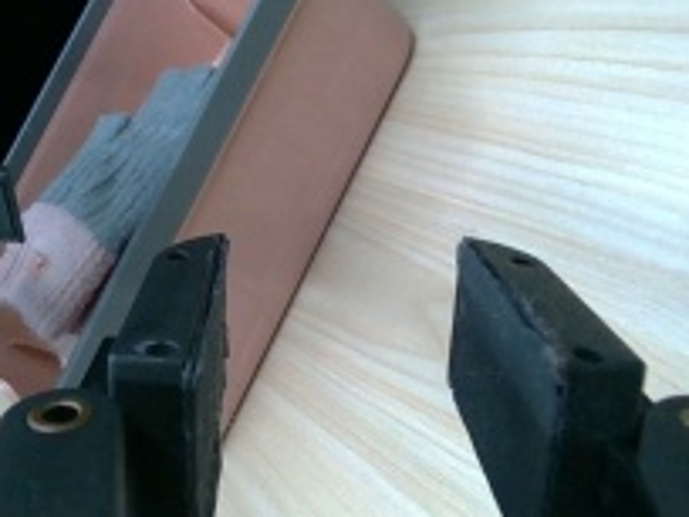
1. Camera distance of the bin at pixel column 298, row 123? Give it in inches. Round it.
12
2. Measure the straight-line distance from the bin at pixel column 298, row 123 to the spot at pixel column 660, row 305. Give it in inches. Round it.
6
3. What depth does the camera see the spot at pixel column 488, row 119 at? Give it in inches. Round it.
12
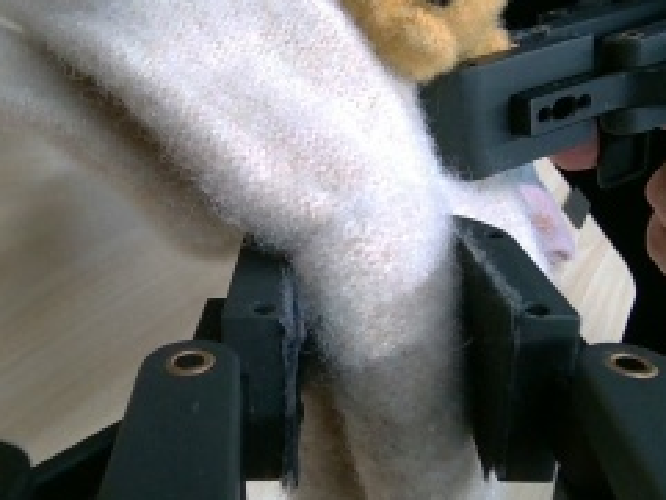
4. Camera distance of the cream glove at pixel column 288, row 133? Give it in inches. Round it.
3
5. Measure the straight-line distance from the spot at pixel column 570, row 183 to the cream glove at pixel column 288, row 133. Give it in inches. Round it.
18
6. What depth does the camera see the spot at pixel column 515, row 120 at? Give it in inches. Round it.
5
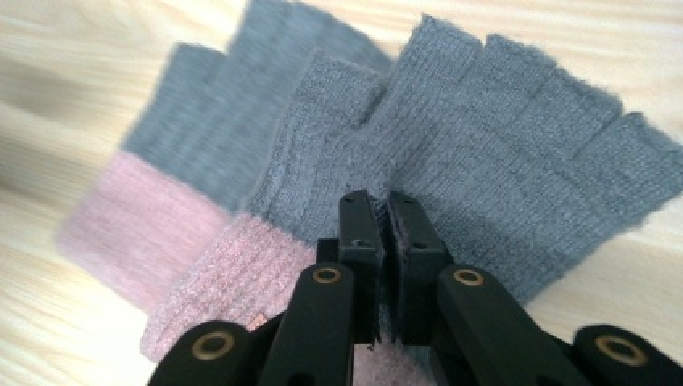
7. Camera distance of the spot at pixel column 129, row 344? Give it in inches. Round it.
6
8. Measure the straight-line distance from the spot at pixel column 129, row 344 to the grey knit at pixel column 498, row 137. Give it in inches. Round it.
7
9. What depth does the camera see the spot at pixel column 438, row 95 at? Give it in inches. Round it.
5
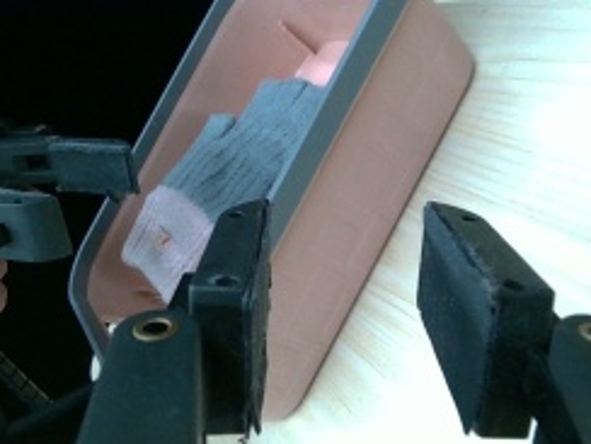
10. Camera distance of the spot at pixel column 260, row 166? Give it in inches. Round it.
11
11. Measure the straight-line distance from the spot at pixel column 207, row 304 to the basket at pixel column 376, row 23. Give it in inches. Round it.
8
12. What depth does the camera see the basket at pixel column 376, row 23 at? Give it in inches. Round it.
9
